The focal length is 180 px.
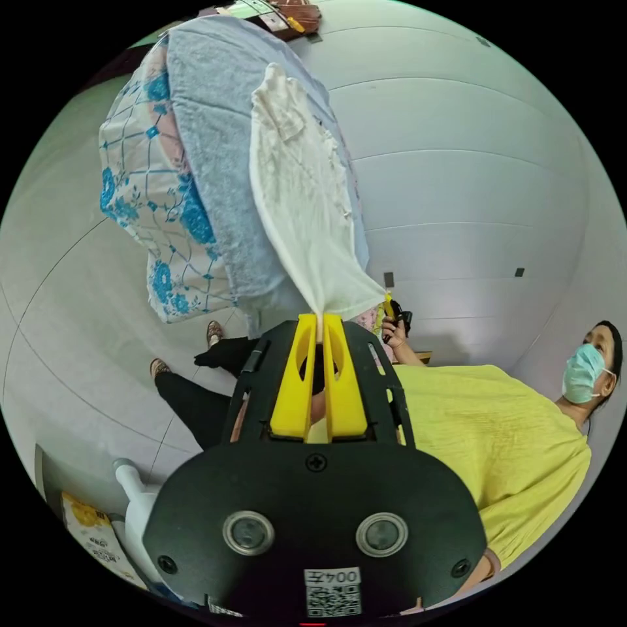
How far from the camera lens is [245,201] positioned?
255mm

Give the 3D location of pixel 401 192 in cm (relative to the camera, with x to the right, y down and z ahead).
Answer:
(81.2, -118.2, 137.1)

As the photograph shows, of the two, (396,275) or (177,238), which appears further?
(396,275)

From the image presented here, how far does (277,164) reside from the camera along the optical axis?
31.7 centimetres

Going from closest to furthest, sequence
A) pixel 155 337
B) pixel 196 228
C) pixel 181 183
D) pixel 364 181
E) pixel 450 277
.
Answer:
1. pixel 181 183
2. pixel 196 228
3. pixel 155 337
4. pixel 364 181
5. pixel 450 277

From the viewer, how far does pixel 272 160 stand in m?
0.285

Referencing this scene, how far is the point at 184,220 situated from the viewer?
0.192 meters

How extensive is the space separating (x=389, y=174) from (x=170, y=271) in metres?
1.836

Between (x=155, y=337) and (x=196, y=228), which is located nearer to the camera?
(x=196, y=228)

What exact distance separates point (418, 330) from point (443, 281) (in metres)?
0.951

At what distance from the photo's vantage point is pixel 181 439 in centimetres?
95.5

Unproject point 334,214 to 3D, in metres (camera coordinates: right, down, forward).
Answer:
(0.076, -0.416, 0.667)

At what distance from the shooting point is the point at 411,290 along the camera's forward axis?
2.167 metres

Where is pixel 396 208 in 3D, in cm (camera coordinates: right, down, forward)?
(79.3, -107.7, 150.1)

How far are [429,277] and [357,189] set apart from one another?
131.5 cm

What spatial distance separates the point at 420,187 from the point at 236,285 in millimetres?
1889

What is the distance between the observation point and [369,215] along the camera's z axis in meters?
1.631

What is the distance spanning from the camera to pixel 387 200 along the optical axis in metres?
1.469

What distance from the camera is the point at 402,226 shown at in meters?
1.621

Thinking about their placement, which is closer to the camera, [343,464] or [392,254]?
[343,464]

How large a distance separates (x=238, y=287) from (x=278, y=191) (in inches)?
8.96

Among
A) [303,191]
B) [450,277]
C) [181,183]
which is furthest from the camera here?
[450,277]

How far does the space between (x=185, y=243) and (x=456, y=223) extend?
218.7 centimetres
